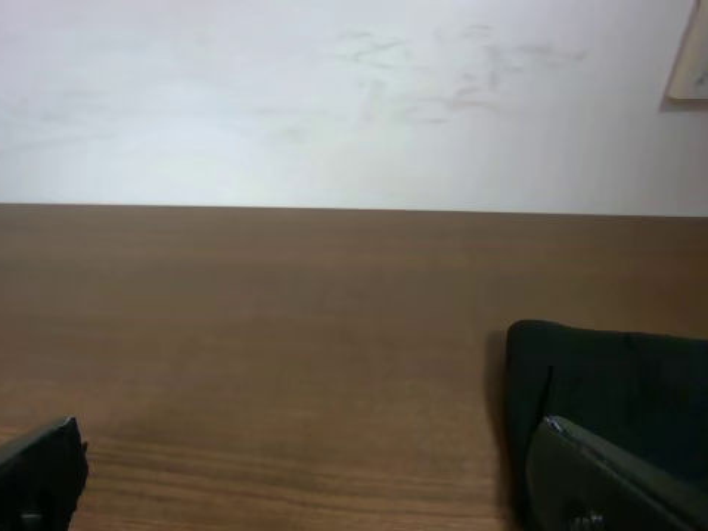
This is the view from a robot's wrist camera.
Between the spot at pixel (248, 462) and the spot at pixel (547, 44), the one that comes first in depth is the spot at pixel (248, 462).
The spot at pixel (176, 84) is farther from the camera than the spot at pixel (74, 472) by 46.6 centimeters.
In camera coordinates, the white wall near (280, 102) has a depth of 56.5 centimeters.
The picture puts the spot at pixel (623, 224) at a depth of 60.6 centimeters.
